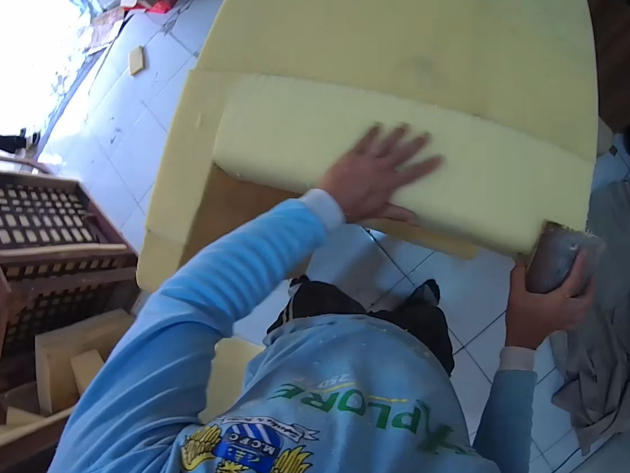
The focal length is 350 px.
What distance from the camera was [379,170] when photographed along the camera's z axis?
447mm

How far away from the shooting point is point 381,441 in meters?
0.217

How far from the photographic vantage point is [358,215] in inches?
19.06

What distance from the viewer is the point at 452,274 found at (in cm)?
133.8

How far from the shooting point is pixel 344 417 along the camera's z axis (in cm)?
23.0

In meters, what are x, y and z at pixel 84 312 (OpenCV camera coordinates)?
(-1.317, 0.418, 1.633)

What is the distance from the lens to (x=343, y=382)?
287 millimetres

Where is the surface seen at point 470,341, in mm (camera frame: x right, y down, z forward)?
(651, 427, 1294)

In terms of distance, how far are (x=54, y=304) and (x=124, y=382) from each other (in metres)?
1.649

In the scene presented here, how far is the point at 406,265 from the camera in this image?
137.2 cm

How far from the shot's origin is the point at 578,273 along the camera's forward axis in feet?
1.256

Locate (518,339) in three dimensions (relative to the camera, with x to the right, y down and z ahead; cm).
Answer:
(29.8, 14.3, 42.6)

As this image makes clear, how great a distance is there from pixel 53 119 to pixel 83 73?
1.514 feet

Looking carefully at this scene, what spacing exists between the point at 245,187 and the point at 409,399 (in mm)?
588

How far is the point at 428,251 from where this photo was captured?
4.442ft
